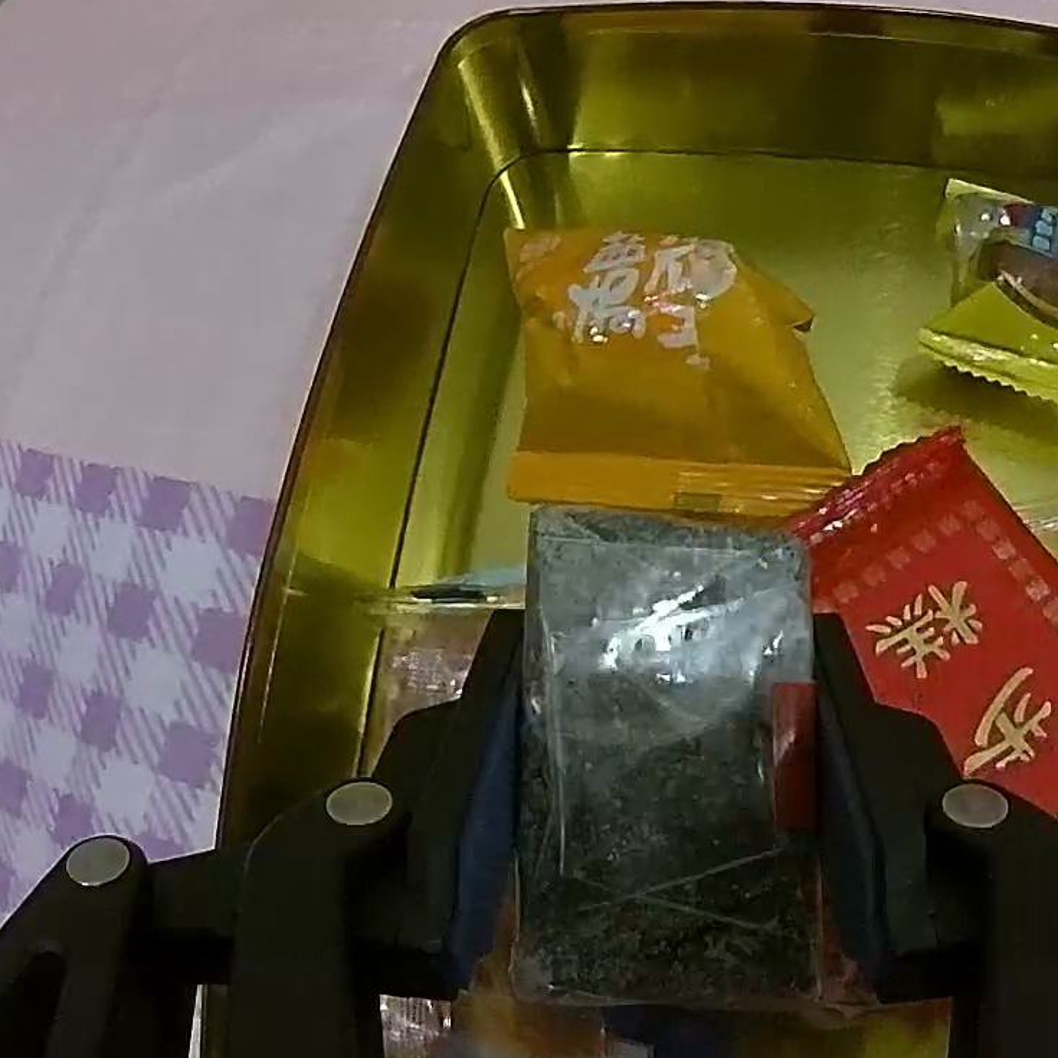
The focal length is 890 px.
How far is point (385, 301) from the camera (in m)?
0.16
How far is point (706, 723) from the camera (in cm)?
9.8
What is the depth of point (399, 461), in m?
0.17
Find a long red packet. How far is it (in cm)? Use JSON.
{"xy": [1031, 698], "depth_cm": 11.9}
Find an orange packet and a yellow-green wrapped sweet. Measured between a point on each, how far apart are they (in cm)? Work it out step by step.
Orange packet: at (658, 367), depth ≈ 15.6 cm
Yellow-green wrapped sweet: at (1024, 292), depth ≈ 16.4 cm
Difference across the image ≈ 7.4 cm
Depth difference = 16.4 - 15.6 = 0.8 cm
Total distance = √(difference across the image² + depth difference²) = √(7.4² + 0.8²) = 7.4 cm
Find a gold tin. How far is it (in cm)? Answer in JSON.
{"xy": [887, 43], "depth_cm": 17.2}
